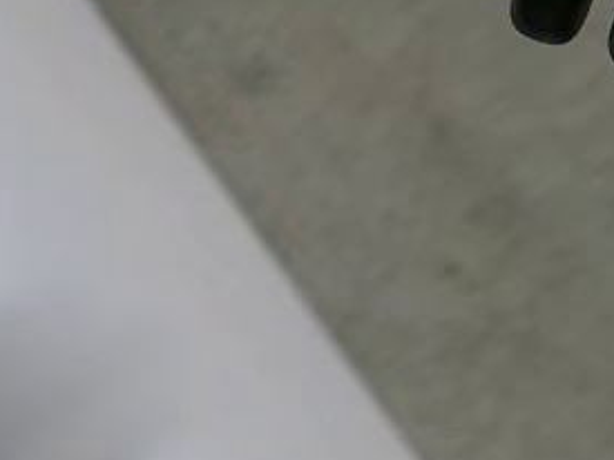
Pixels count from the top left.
Looking at the point at column 106, row 324 and the point at column 570, row 411, the one further back is the point at column 570, row 411.
Of the two, the point at column 601, row 324 and the point at column 170, row 300, the farther is the point at column 601, row 324.
The distance from the camera to the point at column 48, row 30 is 58.9 centimeters.
